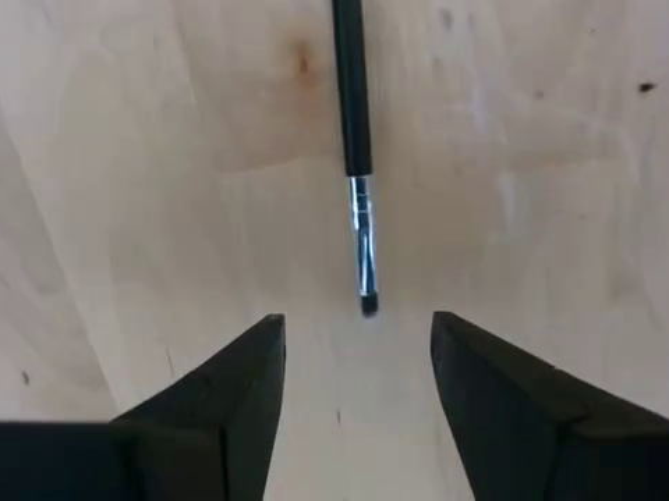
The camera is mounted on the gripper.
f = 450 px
Input: Of the surface at (641, 327) and the single brush near (353, 125), which is a longer way from the camera? Reply in plain English.
Output: The farther one is the surface at (641, 327).
Input: What's the depth to the surface at (386, 228)? Reply in plain English.
Output: Looks like 11.2 centimetres.
Input: Work out how far the surface at (466, 245) is from the camera's viewpoint. Reply in plain English.
Output: The depth is 11.4 centimetres.
Input: What's the distance from my viewpoint to the surface at (647, 390)? Reply in plain English.
Output: 13.0 centimetres.
Input: Compute the depth of the surface at (445, 52) in camera coordinates. Reply in plain English.
Output: About 9.8 centimetres.
